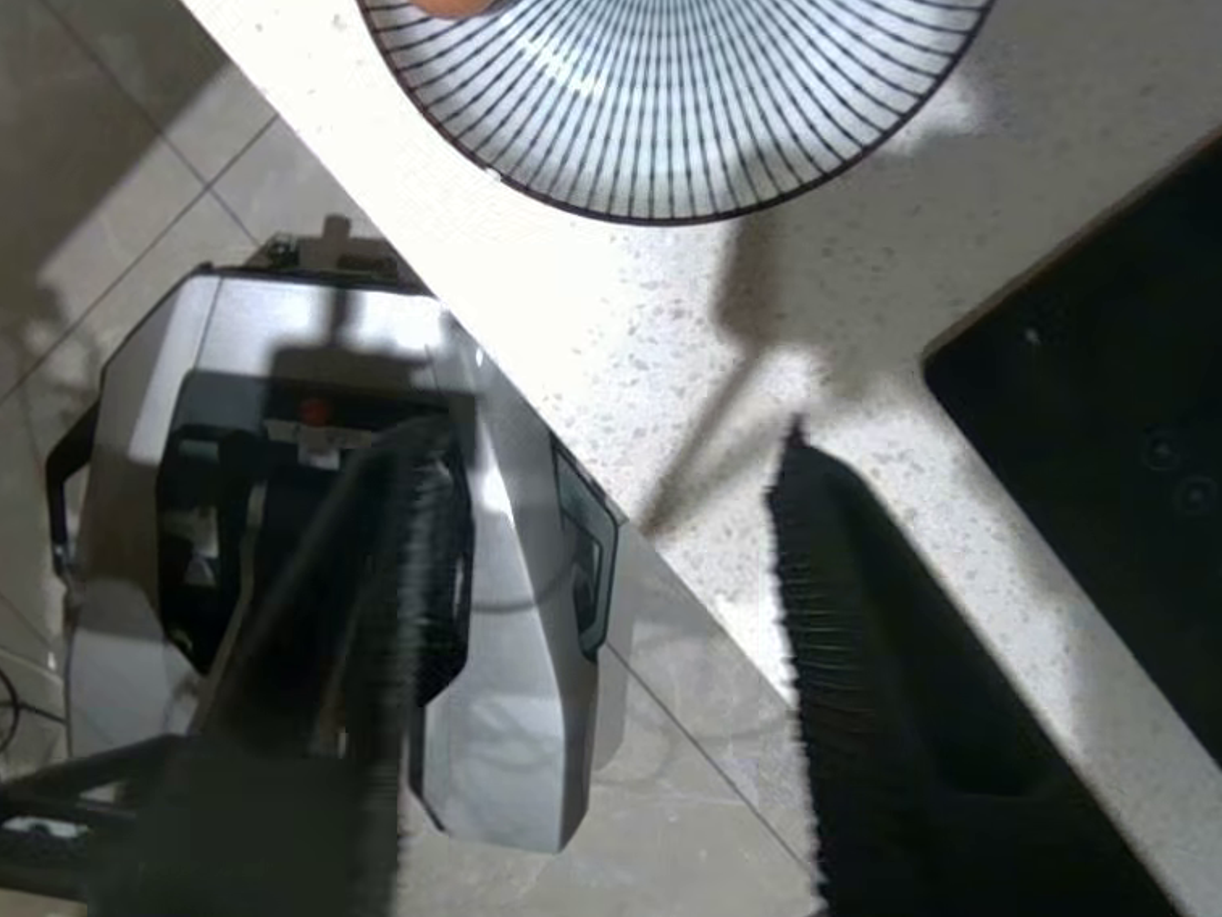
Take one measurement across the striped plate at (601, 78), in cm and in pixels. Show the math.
Actual size: about 14.8 cm
Edges: (397, 78), (943, 78)
Size in pixels = 943 - 397 = 546 px
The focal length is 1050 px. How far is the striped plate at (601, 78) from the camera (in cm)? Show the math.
Depth = focal length * actual size / size in pixels = 1050 * 14.8 / 546 = 28.5 cm
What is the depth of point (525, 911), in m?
1.37
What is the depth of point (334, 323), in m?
0.96
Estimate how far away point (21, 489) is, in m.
1.31
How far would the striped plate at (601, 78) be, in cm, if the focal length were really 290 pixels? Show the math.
Depth = focal length * actual size / size in pixels = 290 * 14.8 / 546 = 7.9 cm
